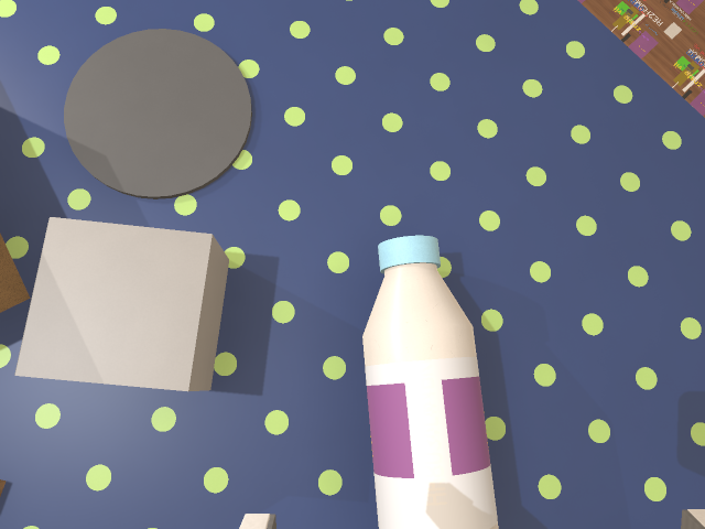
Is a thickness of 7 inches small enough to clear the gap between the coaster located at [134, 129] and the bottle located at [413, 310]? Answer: No
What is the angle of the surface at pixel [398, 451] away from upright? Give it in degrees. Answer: About 48 degrees
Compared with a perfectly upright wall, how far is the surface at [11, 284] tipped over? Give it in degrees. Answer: About 0 degrees
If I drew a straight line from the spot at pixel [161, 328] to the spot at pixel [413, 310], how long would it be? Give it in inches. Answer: About 4 inches
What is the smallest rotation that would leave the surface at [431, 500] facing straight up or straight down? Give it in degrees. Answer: About 14 degrees
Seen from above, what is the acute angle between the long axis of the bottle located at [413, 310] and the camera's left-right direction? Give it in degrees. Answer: About 85 degrees
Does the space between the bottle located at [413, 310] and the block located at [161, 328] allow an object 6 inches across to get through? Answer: No
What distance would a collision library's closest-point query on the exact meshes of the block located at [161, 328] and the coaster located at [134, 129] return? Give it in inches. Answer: About 1 inch
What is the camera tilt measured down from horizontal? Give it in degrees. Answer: About 77 degrees
